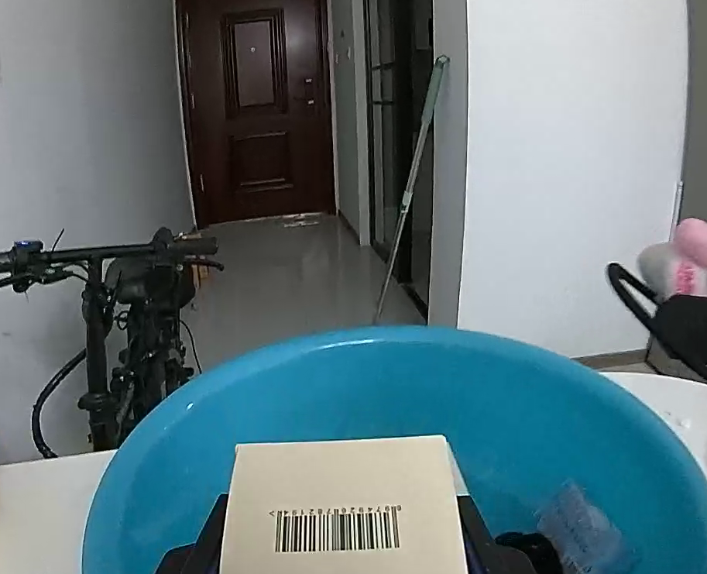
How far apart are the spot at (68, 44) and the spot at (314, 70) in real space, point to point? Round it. About 9 ft
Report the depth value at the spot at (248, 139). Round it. About 13 ft
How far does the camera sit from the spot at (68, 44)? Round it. About 4 ft
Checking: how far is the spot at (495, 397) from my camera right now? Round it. About 1 ft
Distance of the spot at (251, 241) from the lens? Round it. About 12 ft
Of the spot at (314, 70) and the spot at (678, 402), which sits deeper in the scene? The spot at (314, 70)
